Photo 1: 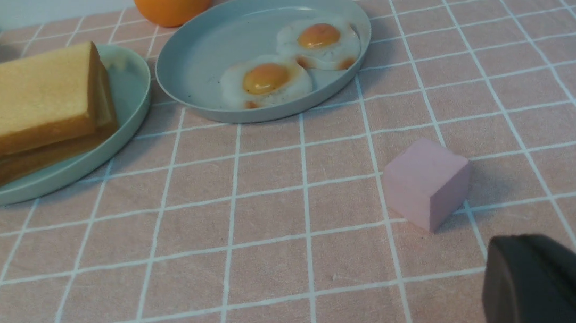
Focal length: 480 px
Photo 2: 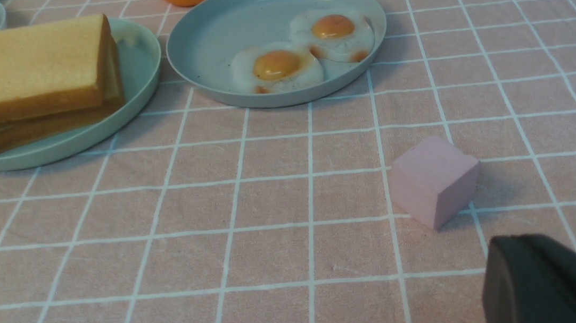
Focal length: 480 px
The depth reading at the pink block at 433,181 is 26 centimetres.
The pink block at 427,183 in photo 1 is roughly 5 centimetres across.
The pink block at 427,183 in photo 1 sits 26 centimetres from the camera.
